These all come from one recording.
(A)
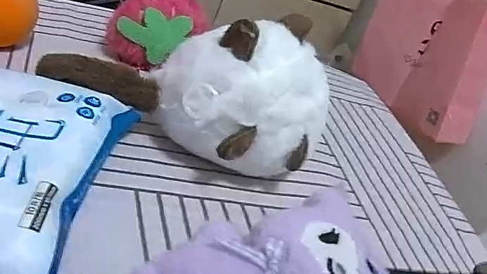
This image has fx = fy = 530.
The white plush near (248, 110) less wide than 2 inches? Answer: No.
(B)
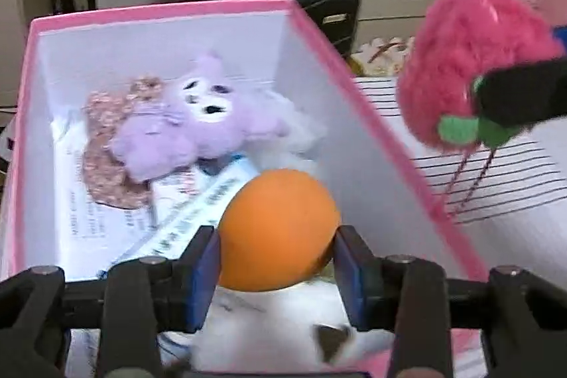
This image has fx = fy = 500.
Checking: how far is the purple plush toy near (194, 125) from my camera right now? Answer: The purple plush toy near (194, 125) sits about 13.0 inches away.
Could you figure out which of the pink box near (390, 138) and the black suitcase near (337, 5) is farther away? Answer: The black suitcase is further away.
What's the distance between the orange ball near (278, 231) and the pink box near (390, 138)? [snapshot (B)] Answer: The distance is about 5.8 inches.
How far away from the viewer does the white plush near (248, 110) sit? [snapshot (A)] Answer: Estimated at 8.8 inches.
